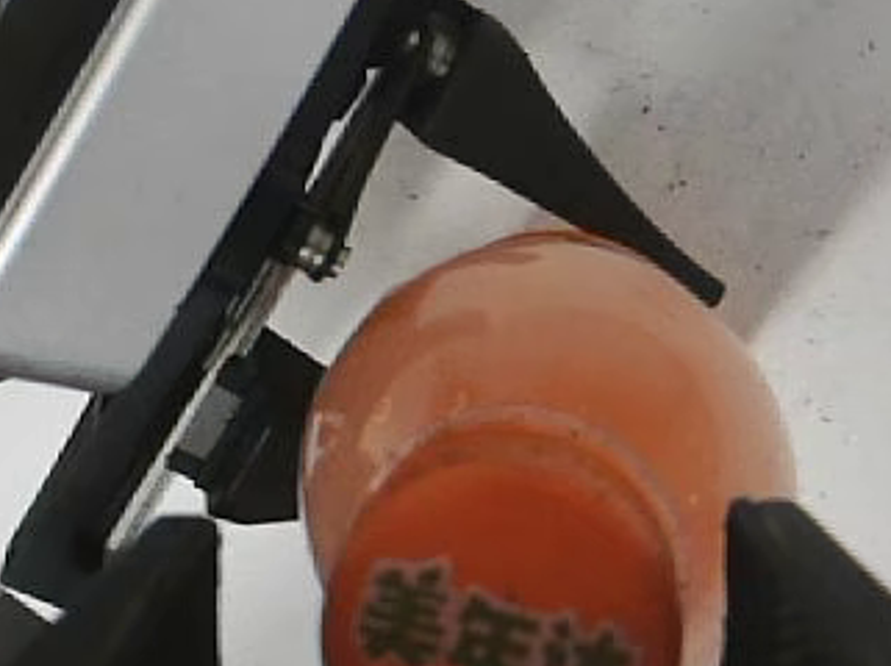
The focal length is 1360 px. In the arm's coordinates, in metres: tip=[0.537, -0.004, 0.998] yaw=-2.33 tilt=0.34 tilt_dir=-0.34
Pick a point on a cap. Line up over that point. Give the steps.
Cap: pixel (501, 645)
Spot straight below the gripper: (473, 613)
Error right in the picture ≈ 0.004 m
Error up in the picture ≈ 0.003 m
Picture right, in the arm's axes = (cos(yaw), sin(yaw)) = (cos(-2.33), sin(-2.33)) = (-0.688, -0.725)
Picture up, in the arm's axes = (-sin(yaw), cos(yaw)) = (0.725, -0.688)
Move = error right · picture right + error up · picture up = 0.004 · (-0.688, -0.725) + 0.003 · (0.725, -0.688) = (-0.001, -0.005) m
New position = tip + move = (0.537, -0.004) + (-0.001, -0.005) = (0.536, -0.009) m
Distance to move = √((-0.001)² + (-0.005)²) = 0.005 m
Already lined up (within 0.02 m)? 0.005 < 0.02, so yes
